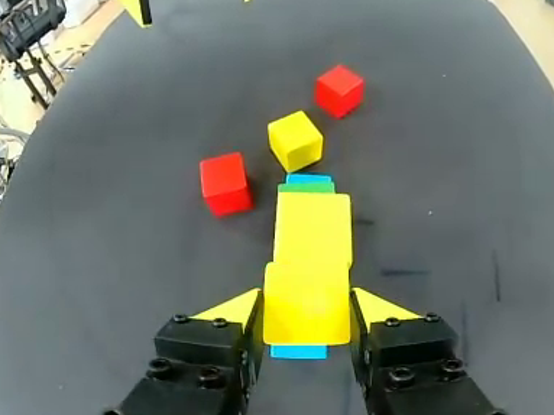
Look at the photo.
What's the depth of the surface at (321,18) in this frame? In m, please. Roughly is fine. About 0.34 m
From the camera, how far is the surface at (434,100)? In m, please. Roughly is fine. About 0.26 m
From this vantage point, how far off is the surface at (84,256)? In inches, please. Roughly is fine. About 9 in
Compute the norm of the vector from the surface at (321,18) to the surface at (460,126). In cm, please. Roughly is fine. About 23 cm
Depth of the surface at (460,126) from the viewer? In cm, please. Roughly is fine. About 24 cm
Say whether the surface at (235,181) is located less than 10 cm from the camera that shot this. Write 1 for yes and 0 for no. 0
